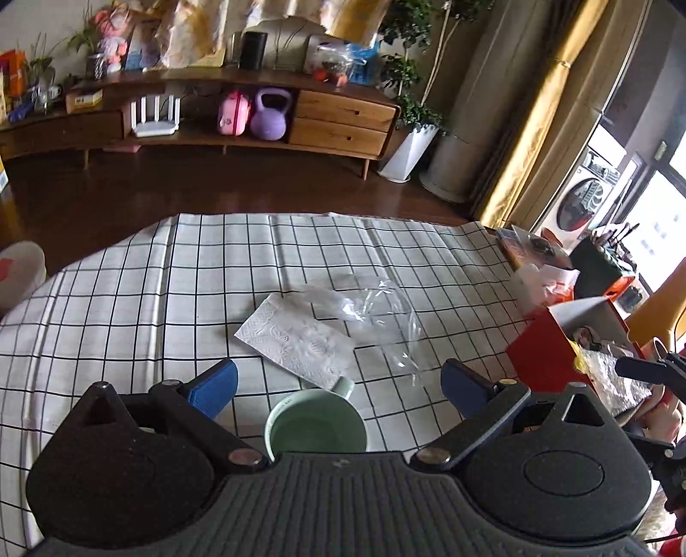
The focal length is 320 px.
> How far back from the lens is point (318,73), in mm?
1331 mm
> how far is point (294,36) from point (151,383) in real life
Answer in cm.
172.7 cm
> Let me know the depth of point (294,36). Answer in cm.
129.7 cm
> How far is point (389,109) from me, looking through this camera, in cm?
140.7 cm
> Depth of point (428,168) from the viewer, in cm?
186.2 cm
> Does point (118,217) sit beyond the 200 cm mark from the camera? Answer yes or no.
No
